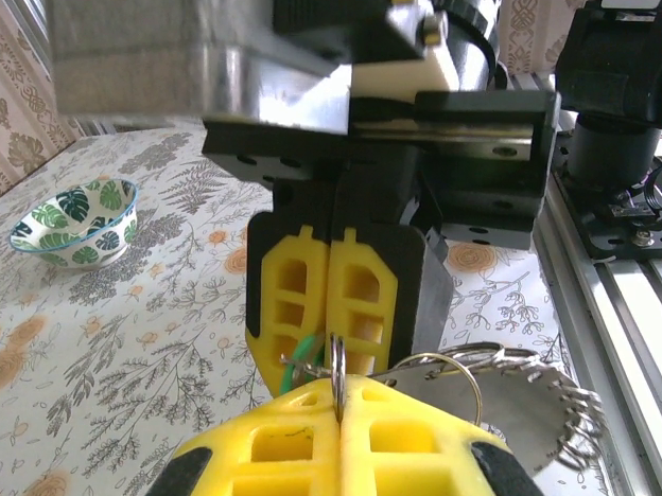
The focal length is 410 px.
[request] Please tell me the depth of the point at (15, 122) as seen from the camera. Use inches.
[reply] I'd say 25.7 in.
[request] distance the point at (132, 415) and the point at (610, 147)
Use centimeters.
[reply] I'd say 41.0 cm.
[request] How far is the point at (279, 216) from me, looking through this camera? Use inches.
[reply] The depth is 4.7 in.
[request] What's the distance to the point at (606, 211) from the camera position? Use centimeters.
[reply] Around 32.9 cm.
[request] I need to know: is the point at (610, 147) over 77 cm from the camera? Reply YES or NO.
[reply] NO
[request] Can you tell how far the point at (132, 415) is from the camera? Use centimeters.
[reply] Close to 28.1 cm.
